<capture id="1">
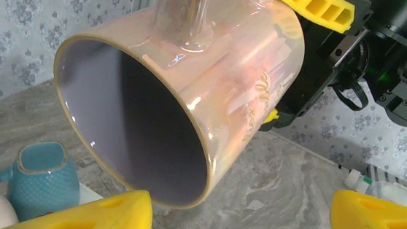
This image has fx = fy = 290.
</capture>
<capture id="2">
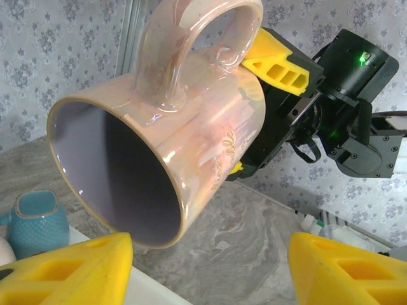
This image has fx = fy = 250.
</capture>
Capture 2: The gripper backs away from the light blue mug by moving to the right.
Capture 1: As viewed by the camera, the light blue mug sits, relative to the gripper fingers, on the left.
